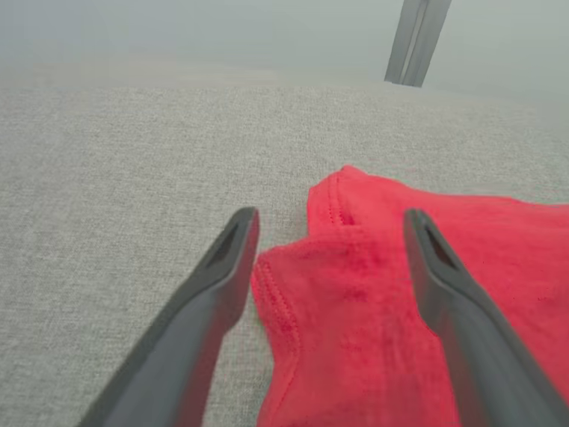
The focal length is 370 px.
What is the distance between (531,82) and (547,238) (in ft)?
2.18

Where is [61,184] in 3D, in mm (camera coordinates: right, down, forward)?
(-136, -18, 235)

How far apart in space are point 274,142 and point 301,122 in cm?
4.0

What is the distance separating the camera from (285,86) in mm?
354

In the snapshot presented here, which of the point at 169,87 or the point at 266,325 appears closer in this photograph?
the point at 266,325

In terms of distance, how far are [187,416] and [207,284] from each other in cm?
2.5

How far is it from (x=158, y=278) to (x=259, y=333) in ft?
0.19

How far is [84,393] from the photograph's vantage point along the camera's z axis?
15.5cm

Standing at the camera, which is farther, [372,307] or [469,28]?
[469,28]

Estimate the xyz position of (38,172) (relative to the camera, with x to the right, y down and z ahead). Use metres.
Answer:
(-0.155, -0.027, 0.243)

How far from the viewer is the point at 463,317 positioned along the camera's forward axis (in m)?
0.07

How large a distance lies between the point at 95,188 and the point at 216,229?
0.08 m

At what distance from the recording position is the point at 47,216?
0.22m

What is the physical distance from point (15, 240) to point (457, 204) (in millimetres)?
241

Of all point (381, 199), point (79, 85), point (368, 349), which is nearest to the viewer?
point (368, 349)

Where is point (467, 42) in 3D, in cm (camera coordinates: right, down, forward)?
(33.1, -31.1, 61.5)

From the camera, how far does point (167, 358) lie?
6.6 centimetres

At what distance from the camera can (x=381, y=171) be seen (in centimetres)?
25.7

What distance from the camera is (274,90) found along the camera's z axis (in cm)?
34.2

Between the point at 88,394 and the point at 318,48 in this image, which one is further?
the point at 318,48

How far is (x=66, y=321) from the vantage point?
175 mm

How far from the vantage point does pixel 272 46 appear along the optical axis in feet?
2.16

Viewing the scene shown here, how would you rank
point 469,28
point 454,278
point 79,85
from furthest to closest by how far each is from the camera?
point 469,28 > point 79,85 > point 454,278
